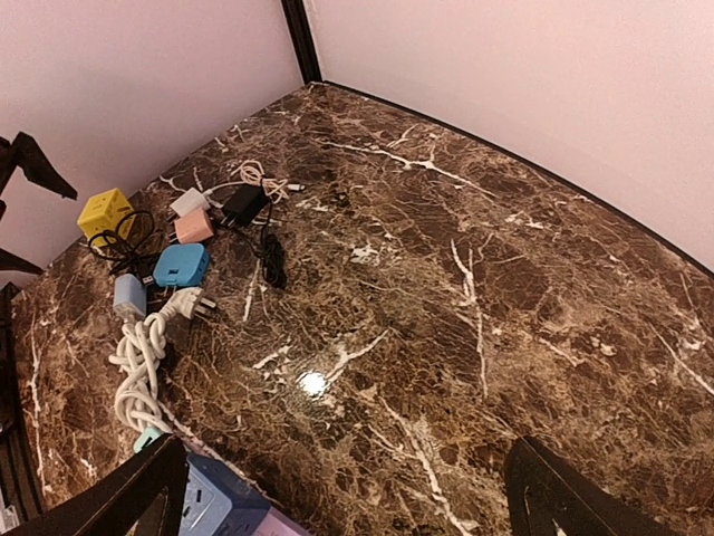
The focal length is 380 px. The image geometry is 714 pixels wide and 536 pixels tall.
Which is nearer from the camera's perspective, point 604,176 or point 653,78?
point 653,78

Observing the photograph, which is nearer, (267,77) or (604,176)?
(604,176)

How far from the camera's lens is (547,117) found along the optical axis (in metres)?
0.41

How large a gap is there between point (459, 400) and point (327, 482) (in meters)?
0.13

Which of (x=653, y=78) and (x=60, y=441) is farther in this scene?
(x=60, y=441)

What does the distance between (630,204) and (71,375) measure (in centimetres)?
71.9

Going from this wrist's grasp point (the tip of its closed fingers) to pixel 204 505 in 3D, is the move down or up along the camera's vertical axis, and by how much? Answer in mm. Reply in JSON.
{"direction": "down", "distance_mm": 89}

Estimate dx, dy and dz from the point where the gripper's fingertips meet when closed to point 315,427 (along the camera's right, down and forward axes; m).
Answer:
(-0.026, 0.080, 0.207)

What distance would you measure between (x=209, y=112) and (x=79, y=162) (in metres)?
0.25

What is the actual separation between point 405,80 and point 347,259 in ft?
1.14

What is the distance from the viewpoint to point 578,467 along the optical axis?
236mm

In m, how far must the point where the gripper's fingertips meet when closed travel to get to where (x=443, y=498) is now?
0.21

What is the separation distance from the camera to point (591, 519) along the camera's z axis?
2.09 inches

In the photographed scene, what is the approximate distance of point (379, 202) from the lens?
1.465ft

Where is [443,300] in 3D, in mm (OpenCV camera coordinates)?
(92, 30, 352)

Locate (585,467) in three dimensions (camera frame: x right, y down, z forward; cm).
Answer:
(18.9, 15.6, 23.4)

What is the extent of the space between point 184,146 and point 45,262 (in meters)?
0.34

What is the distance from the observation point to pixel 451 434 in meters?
0.28

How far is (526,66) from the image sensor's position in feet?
1.27

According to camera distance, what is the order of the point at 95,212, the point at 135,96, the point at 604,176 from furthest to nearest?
the point at 135,96 → the point at 95,212 → the point at 604,176

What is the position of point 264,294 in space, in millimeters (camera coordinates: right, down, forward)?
(-85, 26, 394)

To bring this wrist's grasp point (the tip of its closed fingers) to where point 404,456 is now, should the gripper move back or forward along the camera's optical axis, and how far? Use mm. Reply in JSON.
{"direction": "forward", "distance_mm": 180}

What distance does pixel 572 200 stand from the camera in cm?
39.8

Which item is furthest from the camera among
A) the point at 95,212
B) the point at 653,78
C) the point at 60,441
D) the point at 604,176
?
the point at 95,212

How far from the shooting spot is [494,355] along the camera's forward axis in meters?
0.31

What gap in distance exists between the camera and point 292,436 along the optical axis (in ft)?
0.98
